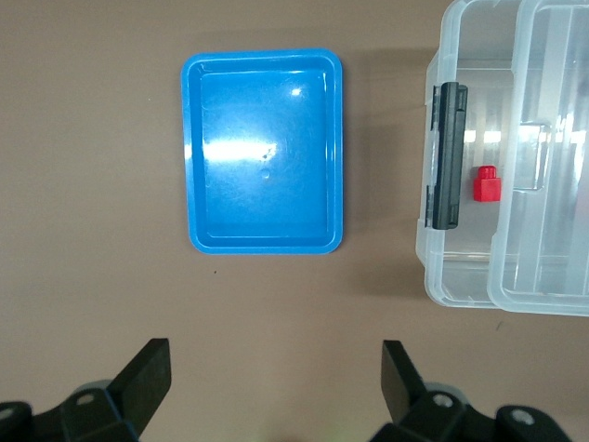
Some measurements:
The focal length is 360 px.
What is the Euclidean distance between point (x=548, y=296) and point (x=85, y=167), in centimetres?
75.5 centimetres
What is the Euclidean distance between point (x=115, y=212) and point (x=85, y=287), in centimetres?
16.0 centimetres
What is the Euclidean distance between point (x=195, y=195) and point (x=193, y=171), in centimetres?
4.1 centimetres
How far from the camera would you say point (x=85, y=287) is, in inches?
26.8 inches
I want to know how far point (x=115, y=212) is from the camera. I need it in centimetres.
65.8 centimetres
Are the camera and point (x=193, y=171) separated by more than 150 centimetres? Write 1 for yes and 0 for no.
0
